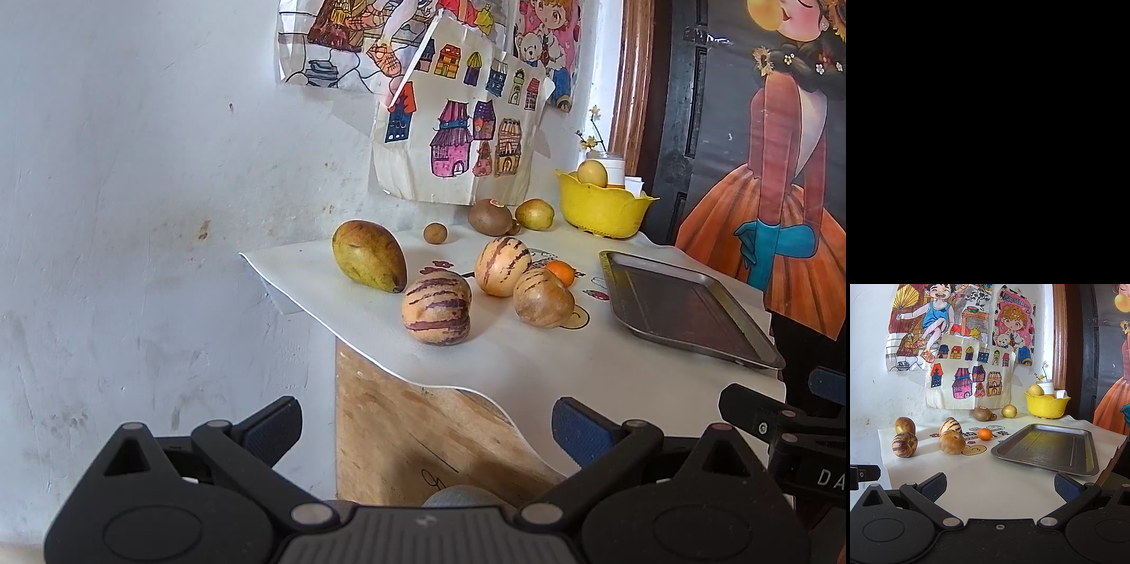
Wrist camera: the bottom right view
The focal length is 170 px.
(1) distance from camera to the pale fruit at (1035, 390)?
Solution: 64 cm
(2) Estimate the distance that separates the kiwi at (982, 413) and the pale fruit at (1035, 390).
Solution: 24 cm
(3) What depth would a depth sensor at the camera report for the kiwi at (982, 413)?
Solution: 58 cm
